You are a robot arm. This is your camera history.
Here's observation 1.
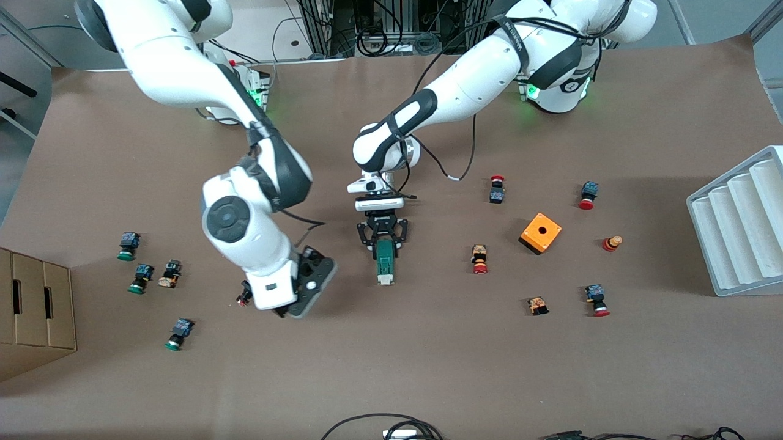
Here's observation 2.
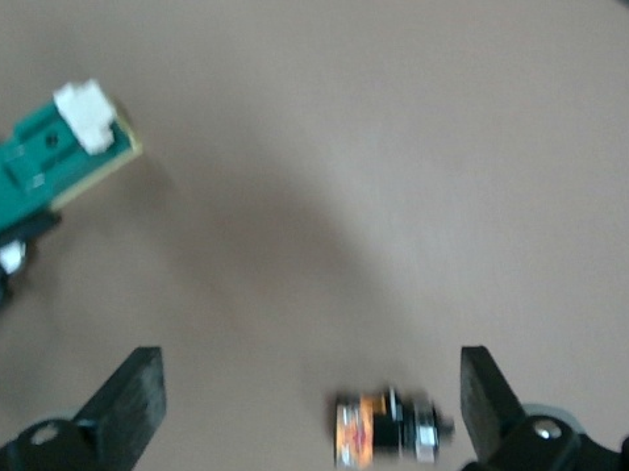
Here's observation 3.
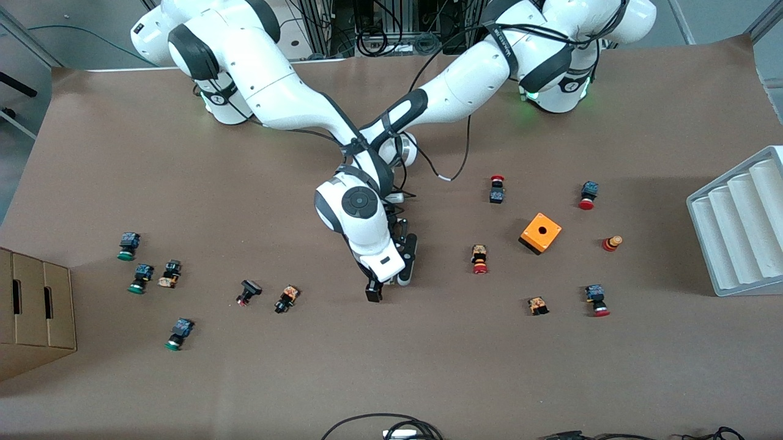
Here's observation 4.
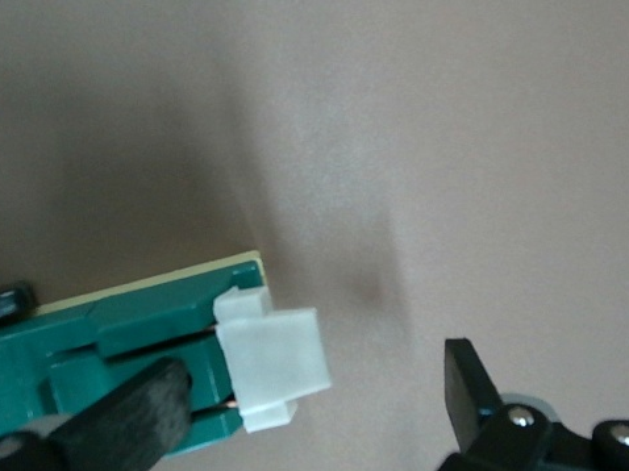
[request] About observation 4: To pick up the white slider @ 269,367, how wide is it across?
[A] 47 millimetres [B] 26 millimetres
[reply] B
